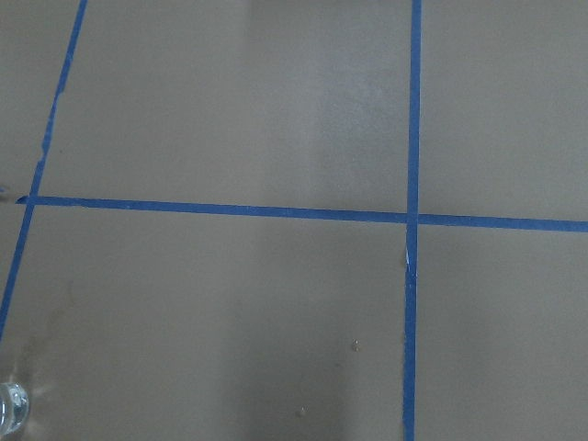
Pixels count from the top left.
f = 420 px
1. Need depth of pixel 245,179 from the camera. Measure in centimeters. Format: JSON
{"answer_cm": 43.7}
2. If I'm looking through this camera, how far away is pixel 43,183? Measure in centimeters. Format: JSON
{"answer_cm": 46.5}
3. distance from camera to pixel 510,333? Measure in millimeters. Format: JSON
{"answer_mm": 370}
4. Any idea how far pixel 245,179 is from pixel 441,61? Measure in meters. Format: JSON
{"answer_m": 0.239}
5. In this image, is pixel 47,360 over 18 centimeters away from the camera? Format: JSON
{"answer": true}
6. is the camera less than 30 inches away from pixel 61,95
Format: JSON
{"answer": true}
